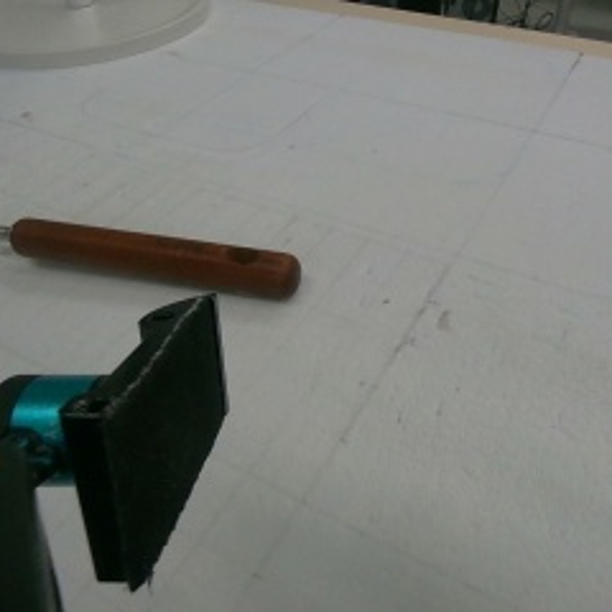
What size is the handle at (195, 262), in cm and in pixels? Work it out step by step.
Actual span ≈ 12.7 cm
Edge pixels: (11, 233), (300, 279)
Span in the image = √((300 - 11)² + (279 - 233)²) = 293 px
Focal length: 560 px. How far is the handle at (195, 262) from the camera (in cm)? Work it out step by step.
Depth = focal length × actual span / span in the image = 560 × 12.7 / 293 = 24.3 cm
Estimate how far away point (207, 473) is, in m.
0.174
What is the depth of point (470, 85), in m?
0.366
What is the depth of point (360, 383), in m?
0.197
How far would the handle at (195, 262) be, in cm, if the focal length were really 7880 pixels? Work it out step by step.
Depth = focal length × actual span / span in the image = 7880 × 12.7 / 293 = 341.6 cm
